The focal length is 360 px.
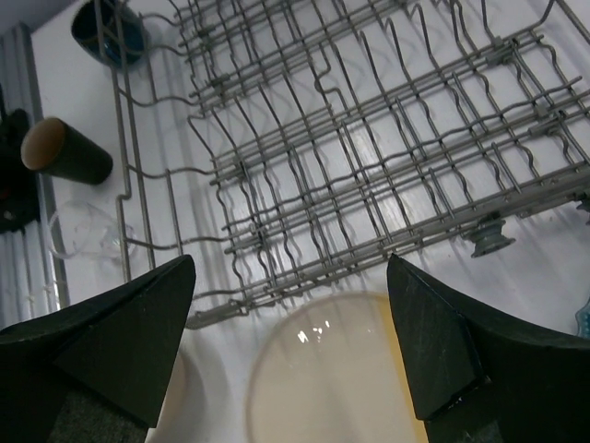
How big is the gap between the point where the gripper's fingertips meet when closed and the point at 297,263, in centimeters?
21.3

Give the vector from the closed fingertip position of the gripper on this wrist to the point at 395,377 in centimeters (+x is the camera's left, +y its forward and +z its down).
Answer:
(-8.4, 15.6, 11.5)

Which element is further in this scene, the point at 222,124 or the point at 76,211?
the point at 76,211

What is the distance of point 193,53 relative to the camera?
0.48m

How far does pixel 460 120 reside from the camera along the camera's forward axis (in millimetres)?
347

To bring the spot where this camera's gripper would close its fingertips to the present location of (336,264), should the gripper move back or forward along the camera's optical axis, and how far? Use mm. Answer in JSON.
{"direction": "forward", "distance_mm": 192}

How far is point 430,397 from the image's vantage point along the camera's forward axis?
97 millimetres

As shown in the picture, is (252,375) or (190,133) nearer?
(252,375)

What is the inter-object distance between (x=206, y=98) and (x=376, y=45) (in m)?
0.21

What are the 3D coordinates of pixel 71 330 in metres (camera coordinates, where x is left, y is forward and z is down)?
(0.048, 0.075, 0.023)

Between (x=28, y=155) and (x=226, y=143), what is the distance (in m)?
0.23

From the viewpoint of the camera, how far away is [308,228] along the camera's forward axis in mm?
367

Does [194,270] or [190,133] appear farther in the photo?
[190,133]

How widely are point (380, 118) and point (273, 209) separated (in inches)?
5.74

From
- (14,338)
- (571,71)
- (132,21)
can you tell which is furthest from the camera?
(132,21)

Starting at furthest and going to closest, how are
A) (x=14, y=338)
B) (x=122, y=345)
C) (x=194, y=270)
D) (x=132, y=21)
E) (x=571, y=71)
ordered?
(x=132, y=21), (x=571, y=71), (x=194, y=270), (x=122, y=345), (x=14, y=338)

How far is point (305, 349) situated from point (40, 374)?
0.29m

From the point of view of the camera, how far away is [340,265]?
1.105ft

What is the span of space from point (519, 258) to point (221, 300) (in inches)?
11.07

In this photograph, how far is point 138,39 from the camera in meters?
0.49

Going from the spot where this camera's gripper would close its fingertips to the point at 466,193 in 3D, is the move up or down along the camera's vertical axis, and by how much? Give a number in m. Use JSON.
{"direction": "up", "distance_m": 0.042}

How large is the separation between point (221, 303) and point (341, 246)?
138 millimetres

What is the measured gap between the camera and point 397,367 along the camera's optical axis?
12.06 inches

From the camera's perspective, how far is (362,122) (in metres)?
0.38

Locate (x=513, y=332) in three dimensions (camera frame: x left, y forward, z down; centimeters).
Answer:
(-4.2, 7.2, 2.3)

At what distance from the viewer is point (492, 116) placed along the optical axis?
0.33m

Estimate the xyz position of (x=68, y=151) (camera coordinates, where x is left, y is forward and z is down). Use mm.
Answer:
(272, 418, -79)
